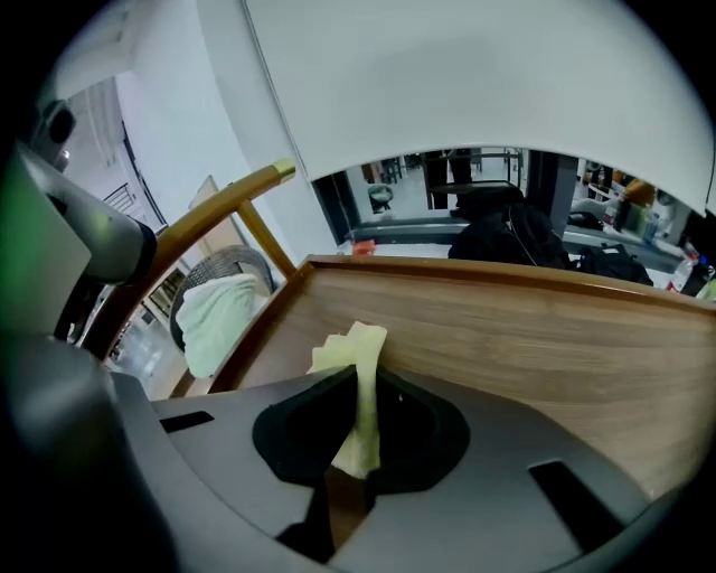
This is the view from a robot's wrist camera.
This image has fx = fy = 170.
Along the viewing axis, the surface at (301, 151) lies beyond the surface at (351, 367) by 418 mm.
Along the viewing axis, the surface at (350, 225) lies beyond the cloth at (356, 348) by 776 mm.
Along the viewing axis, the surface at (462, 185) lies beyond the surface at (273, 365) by 957 mm.
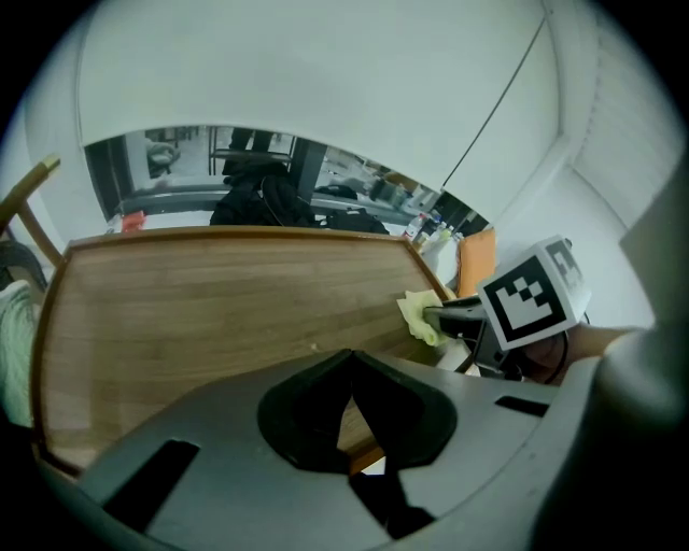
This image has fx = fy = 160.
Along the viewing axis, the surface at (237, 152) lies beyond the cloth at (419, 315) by 723 mm.
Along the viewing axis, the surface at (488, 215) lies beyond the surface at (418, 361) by 1356 mm.
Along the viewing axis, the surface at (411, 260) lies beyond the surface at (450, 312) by 151 mm.
